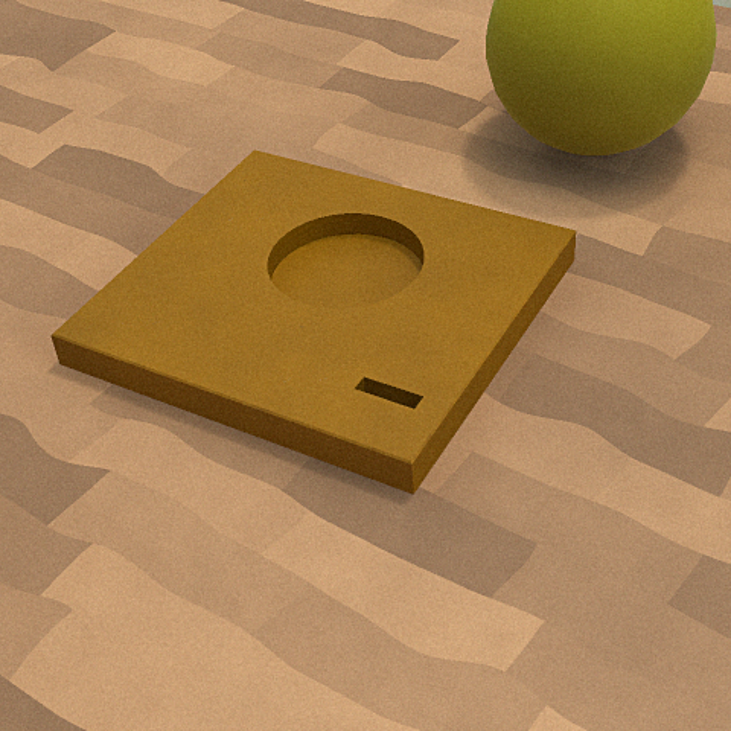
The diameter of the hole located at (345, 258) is 43 mm.
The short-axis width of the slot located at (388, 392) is 5 mm.
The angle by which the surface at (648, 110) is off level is 78°.
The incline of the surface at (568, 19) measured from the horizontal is 52°.
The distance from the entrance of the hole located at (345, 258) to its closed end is 7 mm.
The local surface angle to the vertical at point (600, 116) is 12°.
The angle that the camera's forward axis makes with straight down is 48°.
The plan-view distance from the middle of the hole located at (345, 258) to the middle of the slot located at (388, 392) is 55 mm.
